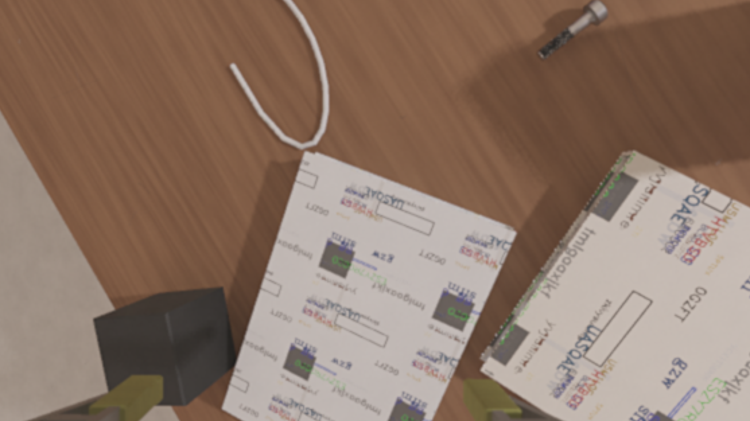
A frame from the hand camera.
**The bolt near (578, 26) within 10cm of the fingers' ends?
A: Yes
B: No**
B

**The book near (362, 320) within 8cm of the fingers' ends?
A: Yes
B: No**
B

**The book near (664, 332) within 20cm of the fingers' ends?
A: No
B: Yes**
B

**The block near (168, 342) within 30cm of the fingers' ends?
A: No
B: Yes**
B

